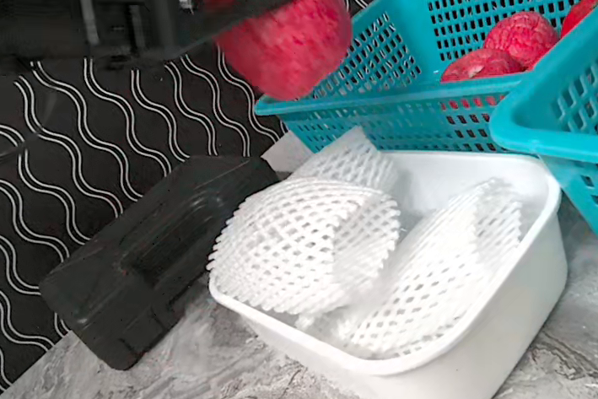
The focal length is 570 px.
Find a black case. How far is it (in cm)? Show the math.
Pixel: (115, 288)
Edges: (76, 333), (259, 158)
Size in the image = √((259 - 76)² + (333 - 158)²) = 253 px
True size ≈ 22.5 cm
Depth = focal length × true size / size in the image = 570 × 22.5 / 253 = 50.7 cm
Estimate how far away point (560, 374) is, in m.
0.298
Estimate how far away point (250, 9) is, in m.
0.298
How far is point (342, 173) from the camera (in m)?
0.421
